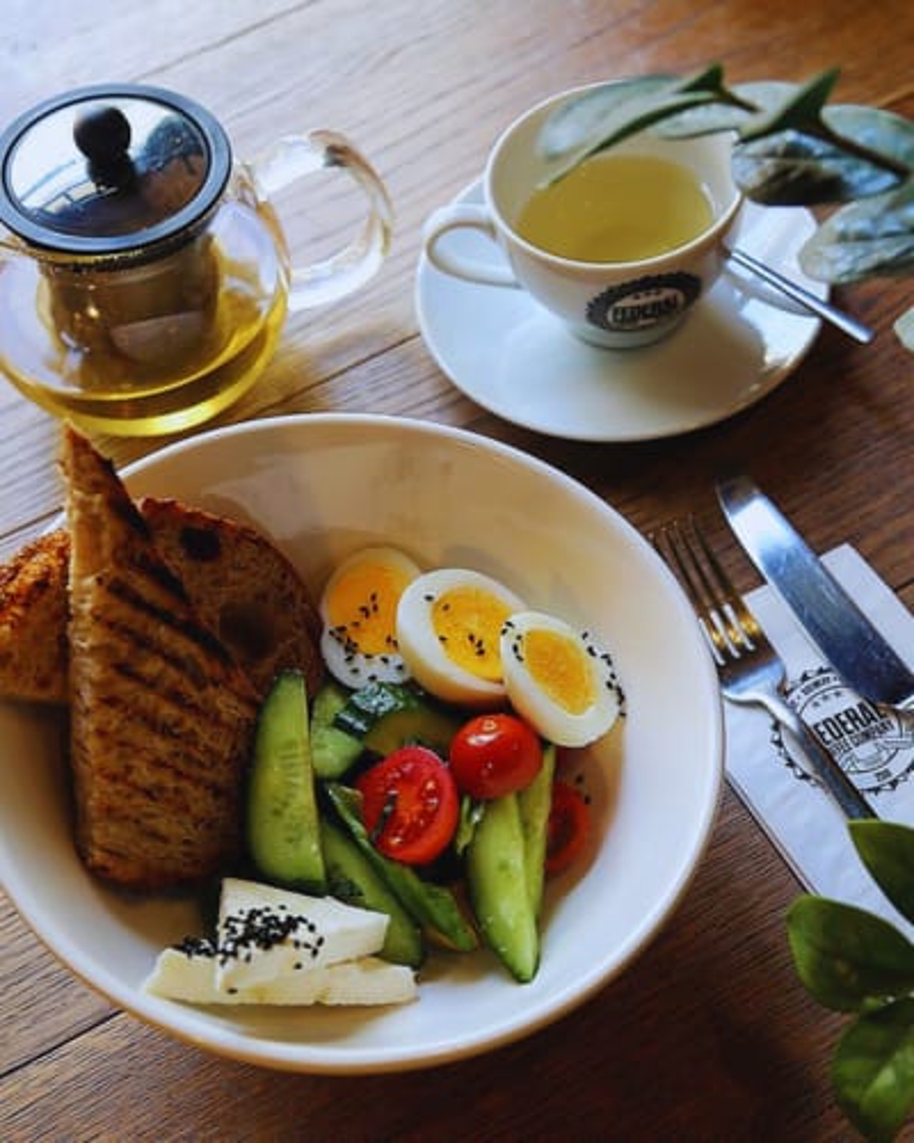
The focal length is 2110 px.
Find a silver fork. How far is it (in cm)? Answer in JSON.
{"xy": [748, 654], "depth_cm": 67.9}
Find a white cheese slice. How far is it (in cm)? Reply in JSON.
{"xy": [286, 988], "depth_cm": 57.6}
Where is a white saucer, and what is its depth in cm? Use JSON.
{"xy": [622, 380], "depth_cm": 75.5}
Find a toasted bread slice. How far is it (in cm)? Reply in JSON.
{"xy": [145, 698], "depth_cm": 60.1}
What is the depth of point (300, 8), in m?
0.90
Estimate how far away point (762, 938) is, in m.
0.63
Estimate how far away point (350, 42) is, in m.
0.89
